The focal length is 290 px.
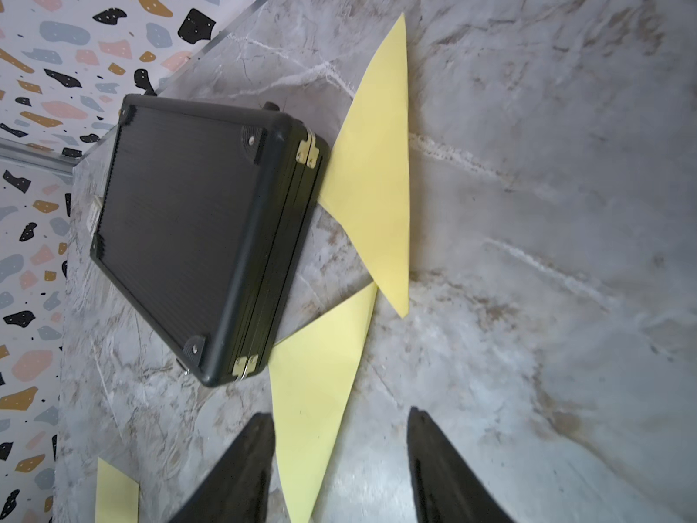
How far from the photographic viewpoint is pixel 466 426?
0.181 metres

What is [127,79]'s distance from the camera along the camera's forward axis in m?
0.460

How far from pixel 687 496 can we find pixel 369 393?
0.519ft

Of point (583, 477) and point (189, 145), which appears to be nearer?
point (583, 477)

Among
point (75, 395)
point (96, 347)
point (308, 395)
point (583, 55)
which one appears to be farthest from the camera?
point (75, 395)

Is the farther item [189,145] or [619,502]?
[189,145]

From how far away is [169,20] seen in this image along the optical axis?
376 mm

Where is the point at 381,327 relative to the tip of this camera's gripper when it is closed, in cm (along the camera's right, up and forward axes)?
(2.5, 0.5, 12.0)

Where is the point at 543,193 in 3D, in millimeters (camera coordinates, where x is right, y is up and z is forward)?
(111, 36, 169)

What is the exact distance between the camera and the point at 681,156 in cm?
14.1

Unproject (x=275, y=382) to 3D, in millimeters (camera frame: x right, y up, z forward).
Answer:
(-66, -101, 262)

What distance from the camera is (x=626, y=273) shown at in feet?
0.488

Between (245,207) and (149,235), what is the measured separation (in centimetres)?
14.7

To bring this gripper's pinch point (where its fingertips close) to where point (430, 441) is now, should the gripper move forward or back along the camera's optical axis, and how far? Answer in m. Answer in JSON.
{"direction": "back", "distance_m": 0.017}

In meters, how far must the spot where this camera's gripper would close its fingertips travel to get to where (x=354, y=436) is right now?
0.145

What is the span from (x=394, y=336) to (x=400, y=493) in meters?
0.097

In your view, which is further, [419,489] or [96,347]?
[96,347]

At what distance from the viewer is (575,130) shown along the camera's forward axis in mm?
163

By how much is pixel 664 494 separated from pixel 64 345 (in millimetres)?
848

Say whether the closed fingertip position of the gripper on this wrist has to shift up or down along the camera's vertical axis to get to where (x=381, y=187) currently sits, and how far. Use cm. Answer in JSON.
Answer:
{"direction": "up", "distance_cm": 9.9}

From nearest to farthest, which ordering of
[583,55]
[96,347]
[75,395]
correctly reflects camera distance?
[583,55], [96,347], [75,395]

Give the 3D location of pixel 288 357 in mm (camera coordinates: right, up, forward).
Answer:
(-53, -78, 256)

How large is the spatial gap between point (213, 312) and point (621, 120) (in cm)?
27.5

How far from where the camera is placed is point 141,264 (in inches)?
11.56

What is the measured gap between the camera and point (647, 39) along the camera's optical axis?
15.0 cm

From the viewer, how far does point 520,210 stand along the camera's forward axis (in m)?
0.175

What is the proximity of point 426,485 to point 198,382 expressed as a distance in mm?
328
